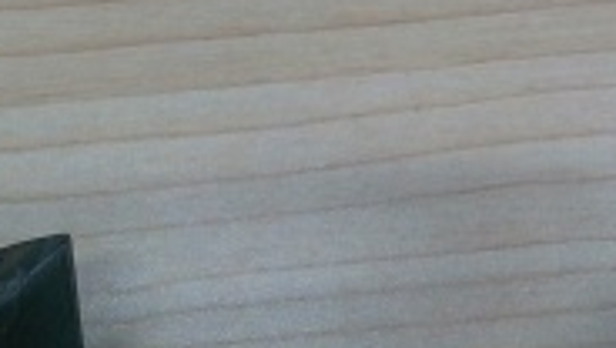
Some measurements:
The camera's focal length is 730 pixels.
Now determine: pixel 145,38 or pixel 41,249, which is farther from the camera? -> pixel 145,38
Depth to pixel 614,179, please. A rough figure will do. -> 4 inches
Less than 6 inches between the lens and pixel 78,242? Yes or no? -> yes
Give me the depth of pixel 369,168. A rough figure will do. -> 4 inches
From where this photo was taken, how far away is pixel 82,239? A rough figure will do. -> 4 inches
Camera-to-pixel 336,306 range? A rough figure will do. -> 4 inches
